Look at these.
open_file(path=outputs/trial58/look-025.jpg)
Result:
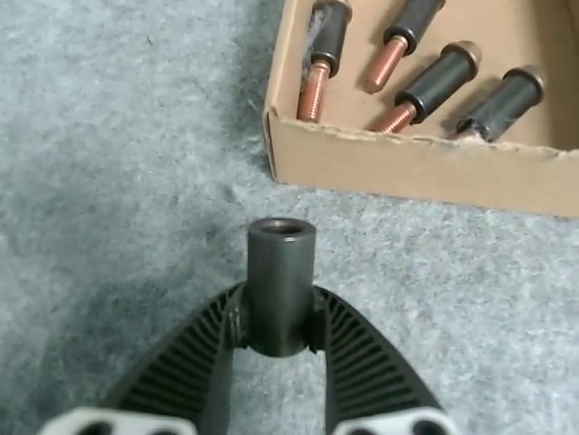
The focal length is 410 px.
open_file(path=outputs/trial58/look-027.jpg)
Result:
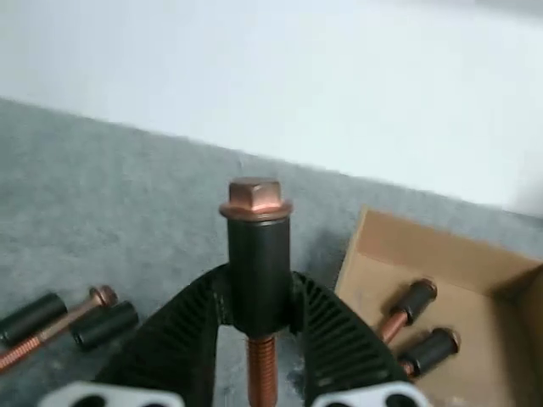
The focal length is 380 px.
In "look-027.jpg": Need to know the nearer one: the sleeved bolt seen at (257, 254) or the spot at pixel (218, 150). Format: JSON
{"estimate": "sleeved bolt seen at (257, 254)"}
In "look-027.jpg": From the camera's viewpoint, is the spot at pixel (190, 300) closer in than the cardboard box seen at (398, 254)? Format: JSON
{"estimate": true}
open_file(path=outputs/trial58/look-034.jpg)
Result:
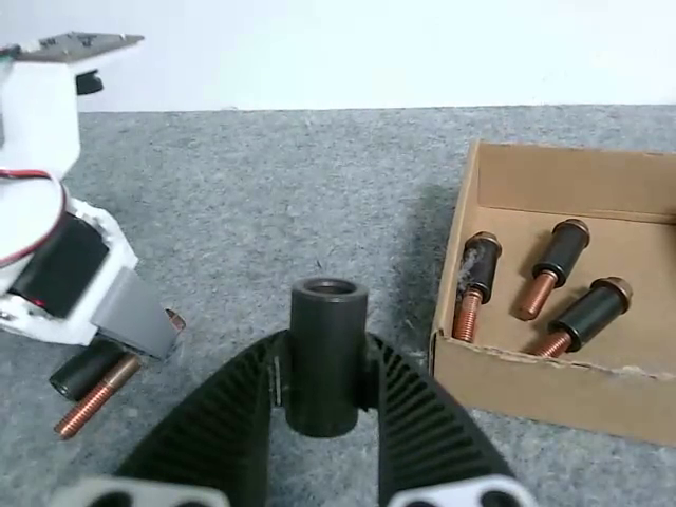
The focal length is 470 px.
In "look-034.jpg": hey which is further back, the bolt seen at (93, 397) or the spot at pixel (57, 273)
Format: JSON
{"estimate": "bolt seen at (93, 397)"}
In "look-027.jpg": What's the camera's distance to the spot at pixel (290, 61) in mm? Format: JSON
{"estimate_mm": 413}
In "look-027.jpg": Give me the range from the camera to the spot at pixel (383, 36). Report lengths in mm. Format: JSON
{"estimate_mm": 385}
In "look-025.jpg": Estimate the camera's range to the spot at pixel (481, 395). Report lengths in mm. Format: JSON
{"estimate_mm": 146}
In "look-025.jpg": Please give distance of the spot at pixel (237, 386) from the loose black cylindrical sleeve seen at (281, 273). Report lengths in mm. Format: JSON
{"estimate_mm": 64}
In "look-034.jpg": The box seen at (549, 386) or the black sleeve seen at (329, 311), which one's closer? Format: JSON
{"estimate": "black sleeve"}
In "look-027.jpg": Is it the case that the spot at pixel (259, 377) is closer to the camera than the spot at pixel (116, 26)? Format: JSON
{"estimate": true}
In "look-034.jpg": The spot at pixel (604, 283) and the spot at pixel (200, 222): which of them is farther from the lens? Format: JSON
{"estimate": "spot at pixel (200, 222)"}
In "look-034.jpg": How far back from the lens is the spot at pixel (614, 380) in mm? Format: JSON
{"estimate_mm": 173}
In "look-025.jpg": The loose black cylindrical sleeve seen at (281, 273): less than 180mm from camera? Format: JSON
{"estimate": true}
